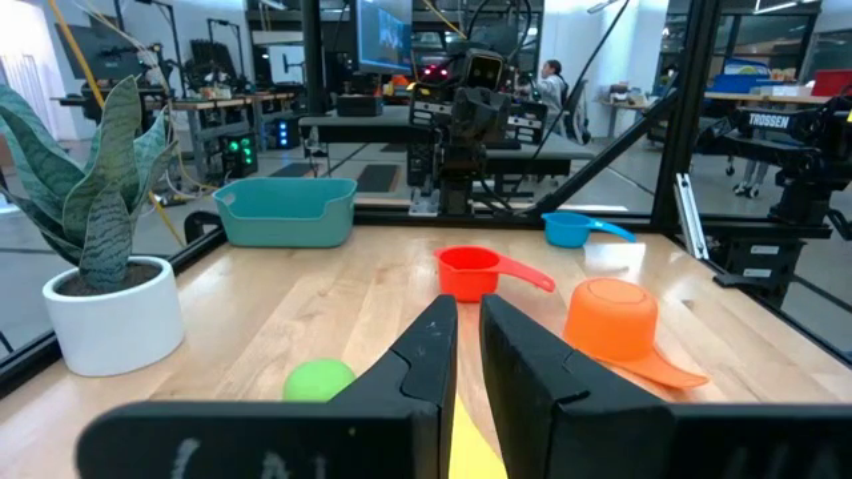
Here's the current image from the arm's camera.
A hand reaching in from which edge of the photo is more likely to knock the orange cup at <610, 325>, right or left? right
If the robot grabbed the red cup at <469, 278> when it meant to grab the orange cup at <610, 325>, did it err to the left or right? left
